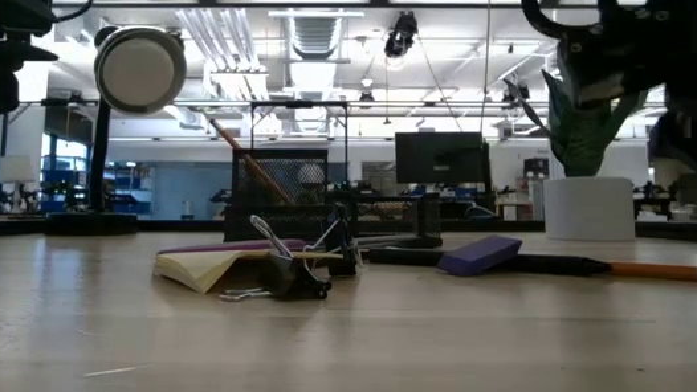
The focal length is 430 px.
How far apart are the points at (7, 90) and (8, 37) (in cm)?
5.4
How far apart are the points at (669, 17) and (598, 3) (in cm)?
3.1
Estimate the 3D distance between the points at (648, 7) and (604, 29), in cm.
1.8
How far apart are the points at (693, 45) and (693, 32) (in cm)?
0.6
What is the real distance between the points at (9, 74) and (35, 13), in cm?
10.5
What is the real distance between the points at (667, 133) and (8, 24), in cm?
53.6
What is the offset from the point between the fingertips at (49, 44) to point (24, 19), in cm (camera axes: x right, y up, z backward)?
-1.3, 1.6, 1.2
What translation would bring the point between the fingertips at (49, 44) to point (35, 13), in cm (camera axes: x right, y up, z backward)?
-0.7, 2.2, 0.8
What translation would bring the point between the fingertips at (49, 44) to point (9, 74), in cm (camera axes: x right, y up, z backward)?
-7.6, -1.1, -6.4
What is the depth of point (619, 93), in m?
0.245
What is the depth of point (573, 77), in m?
0.226
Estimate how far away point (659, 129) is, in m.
0.262
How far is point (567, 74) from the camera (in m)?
0.231
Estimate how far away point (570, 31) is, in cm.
22.0
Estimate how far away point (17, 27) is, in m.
0.419
